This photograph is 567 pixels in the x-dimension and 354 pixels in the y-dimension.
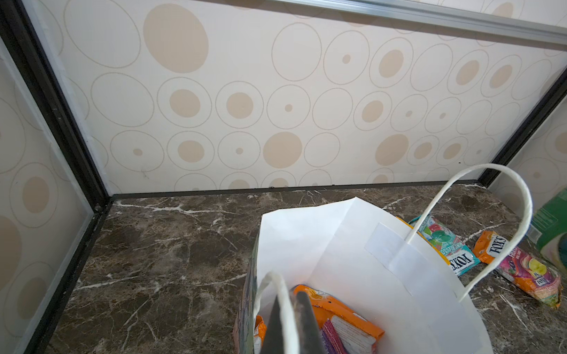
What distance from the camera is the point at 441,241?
0.526 metres

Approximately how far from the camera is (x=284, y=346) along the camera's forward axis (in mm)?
68

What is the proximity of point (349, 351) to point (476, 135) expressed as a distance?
0.752 meters

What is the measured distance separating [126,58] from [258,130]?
0.916ft

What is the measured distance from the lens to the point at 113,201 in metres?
0.569

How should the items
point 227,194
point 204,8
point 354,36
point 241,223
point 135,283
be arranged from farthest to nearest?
1. point 227,194
2. point 241,223
3. point 354,36
4. point 135,283
5. point 204,8

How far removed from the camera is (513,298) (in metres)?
0.485

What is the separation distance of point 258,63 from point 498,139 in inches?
32.02

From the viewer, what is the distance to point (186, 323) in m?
0.388

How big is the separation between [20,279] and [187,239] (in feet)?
0.798

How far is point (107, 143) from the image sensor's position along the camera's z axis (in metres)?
0.511

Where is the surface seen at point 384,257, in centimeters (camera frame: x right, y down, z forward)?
(11.3, 8.3, 25.8)

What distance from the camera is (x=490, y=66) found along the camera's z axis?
22.30 inches

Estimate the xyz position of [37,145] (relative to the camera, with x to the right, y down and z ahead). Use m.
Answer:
(-0.428, -0.052, 0.419)

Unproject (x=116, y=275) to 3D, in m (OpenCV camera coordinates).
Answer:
(-0.297, 0.164, 0.431)

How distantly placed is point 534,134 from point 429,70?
476 mm

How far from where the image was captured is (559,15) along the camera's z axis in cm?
51.5

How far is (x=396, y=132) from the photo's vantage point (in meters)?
0.648

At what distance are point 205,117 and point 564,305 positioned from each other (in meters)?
0.866

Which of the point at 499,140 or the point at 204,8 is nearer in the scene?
the point at 204,8

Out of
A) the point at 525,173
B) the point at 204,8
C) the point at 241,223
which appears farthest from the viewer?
the point at 525,173

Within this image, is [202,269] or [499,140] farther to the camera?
[499,140]

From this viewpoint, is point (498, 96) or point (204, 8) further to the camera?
point (498, 96)
